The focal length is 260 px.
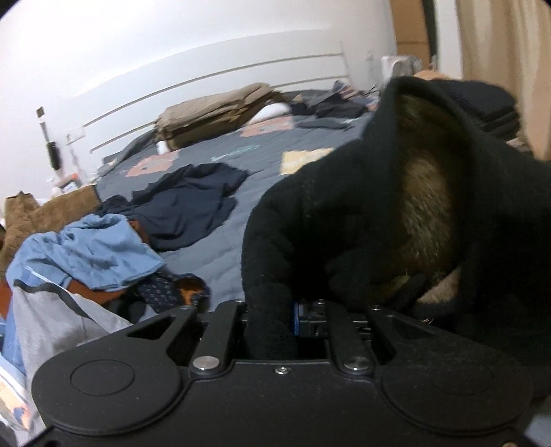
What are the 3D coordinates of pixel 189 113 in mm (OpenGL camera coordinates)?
(-404, 495, -1010)

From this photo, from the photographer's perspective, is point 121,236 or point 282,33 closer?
point 121,236

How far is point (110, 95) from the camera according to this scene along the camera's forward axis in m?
1.07

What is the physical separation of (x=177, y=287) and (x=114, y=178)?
93.1cm

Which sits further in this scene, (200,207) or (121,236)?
(200,207)

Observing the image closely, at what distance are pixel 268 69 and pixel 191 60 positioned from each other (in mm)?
449

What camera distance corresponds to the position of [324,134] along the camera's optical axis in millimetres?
869

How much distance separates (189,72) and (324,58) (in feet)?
2.75

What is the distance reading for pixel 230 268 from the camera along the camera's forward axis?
1.282ft

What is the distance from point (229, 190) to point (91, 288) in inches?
15.09

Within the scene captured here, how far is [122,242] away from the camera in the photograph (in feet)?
1.15

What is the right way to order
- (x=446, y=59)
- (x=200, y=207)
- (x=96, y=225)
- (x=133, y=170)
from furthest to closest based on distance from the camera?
(x=446, y=59)
(x=133, y=170)
(x=200, y=207)
(x=96, y=225)

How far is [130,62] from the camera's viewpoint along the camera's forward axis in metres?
1.04

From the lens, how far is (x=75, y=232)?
1.124 feet

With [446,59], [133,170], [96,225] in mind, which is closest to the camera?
[96,225]

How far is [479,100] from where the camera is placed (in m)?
0.43

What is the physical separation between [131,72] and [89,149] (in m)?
0.52

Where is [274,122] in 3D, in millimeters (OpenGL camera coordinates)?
(-33, 473, -1109)

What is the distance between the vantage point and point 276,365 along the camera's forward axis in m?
0.06

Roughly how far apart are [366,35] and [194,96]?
1.27 metres

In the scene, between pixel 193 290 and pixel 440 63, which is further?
pixel 440 63

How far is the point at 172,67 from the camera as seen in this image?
1.12 meters

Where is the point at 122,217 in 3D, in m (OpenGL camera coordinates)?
(-0.272, 0.015, -0.381)
